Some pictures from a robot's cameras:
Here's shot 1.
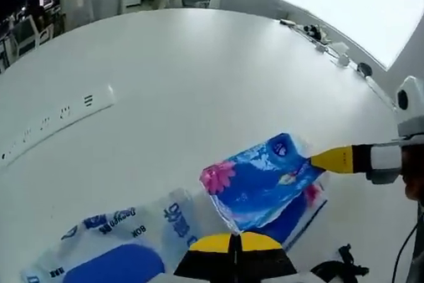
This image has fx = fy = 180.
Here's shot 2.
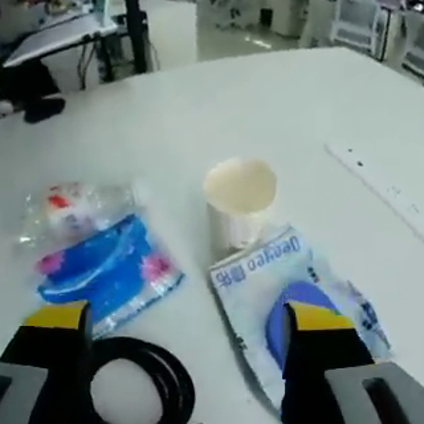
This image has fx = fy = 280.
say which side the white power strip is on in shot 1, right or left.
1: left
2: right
1
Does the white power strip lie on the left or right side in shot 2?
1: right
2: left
1
